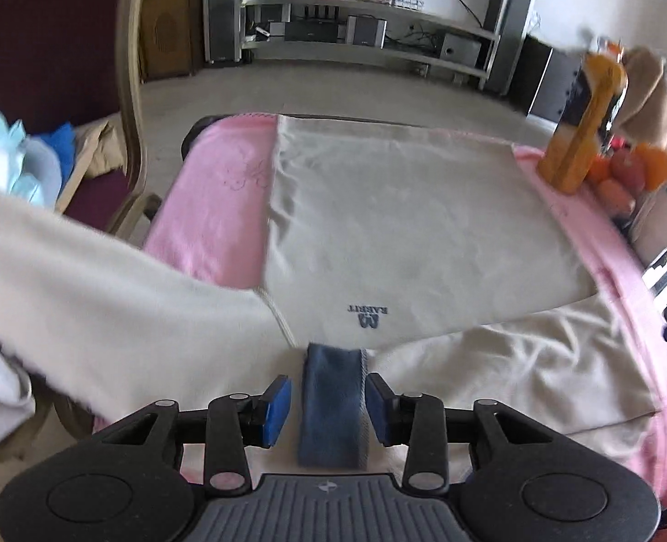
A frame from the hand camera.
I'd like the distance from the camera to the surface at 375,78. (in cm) 183.1cm
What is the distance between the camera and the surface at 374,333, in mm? 259mm
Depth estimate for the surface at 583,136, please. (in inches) 15.3in
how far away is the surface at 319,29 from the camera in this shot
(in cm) 171.0cm
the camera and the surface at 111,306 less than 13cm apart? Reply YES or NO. NO
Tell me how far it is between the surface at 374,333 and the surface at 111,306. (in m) 0.192m
